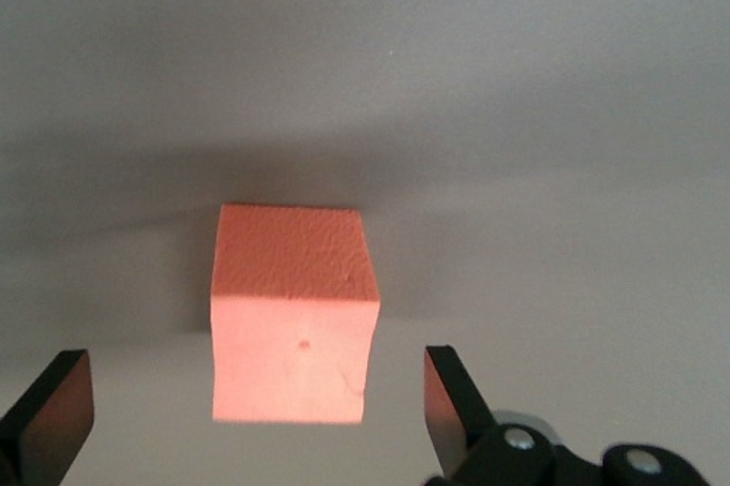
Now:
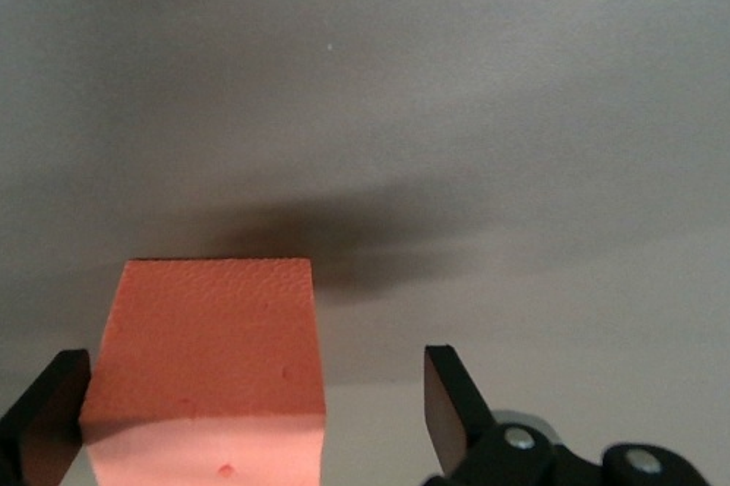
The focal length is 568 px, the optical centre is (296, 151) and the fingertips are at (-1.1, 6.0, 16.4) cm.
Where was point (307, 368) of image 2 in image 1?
[365, 277]
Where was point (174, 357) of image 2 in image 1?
[273, 263]
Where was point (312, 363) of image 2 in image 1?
[368, 274]
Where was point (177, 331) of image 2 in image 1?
[271, 248]
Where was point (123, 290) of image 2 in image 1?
[224, 222]
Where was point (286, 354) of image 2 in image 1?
[349, 268]
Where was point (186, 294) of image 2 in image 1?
[271, 227]
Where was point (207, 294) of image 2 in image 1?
[286, 228]
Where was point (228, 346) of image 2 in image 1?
[310, 258]
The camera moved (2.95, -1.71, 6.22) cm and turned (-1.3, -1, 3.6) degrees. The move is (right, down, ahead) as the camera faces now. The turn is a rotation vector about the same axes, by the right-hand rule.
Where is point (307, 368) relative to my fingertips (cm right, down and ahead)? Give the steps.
Match in image 1: (365, 277)
Lens distortion: small
Corrected for the turn = (365, 277) rotated by (1.3, 1, -3.6) degrees = (382, 259)
Parallax in y = 259 − 368 = -109 px
Pixels from centre = 259 − 151 = 108 px
Depth = (focal length × move down − pixels from centre × move ahead) / parallax = (568 × (-1.71) − 108 × 6.22) / (-109) = (-971.28 − 671.76) / (-109) = -1643.04 / (-109) = 15.1 cm
Right of the camera = (x − centre x) × depth / focal length = (307 − 296) × 15.1 / 568 = 0.3 cm
Down from the camera = (y − centre y) × depth / focal length = (368 − 151) × 15.1 / 568 = 5.8 cm
Offset = (right, down, depth) − fingertips = (0.3, 5.8, 15.1) − (-1.1, 6.0, 16.4) = (1.4, -0.2, -1.3) cm
If I closed now, would that point be between the fingertips? yes
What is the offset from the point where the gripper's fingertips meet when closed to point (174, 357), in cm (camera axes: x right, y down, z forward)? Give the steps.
Match in image 1: (273, 263)
Lens distortion: small
Corrected for the turn = (273, 263) rotated by (1.3, 1, -3.6) degrees = (290, 251)
Parallax in x = 290 − 174 = 116 px
Pixels from centre = 290 − 296 = -6 px
Depth = (focal length × move right − pixels from centre × move ahead) / parallax = (568 × 2.95 − (-6) × 6.22) / 116 = (1675.6 − (-37.32)) / 116 = 1712.92 / 116 = 14.8 cm
Right of the camera = (x − centre x) × depth / focal length = (174 − 296) × 14.8 / 568 = -3.2 cm
Down from the camera = (y − centre y) × depth / focal length = (357 − 151) × 14.8 / 568 = 5.4 cm
Offset = (right, down, depth) − fingertips = (-3.2, 5.4, 14.8) − (-1.1, 6.0, 16.4) = (-2.1, -0.6, -1.6) cm
If I closed now, would that point be between the fingertips? maybe
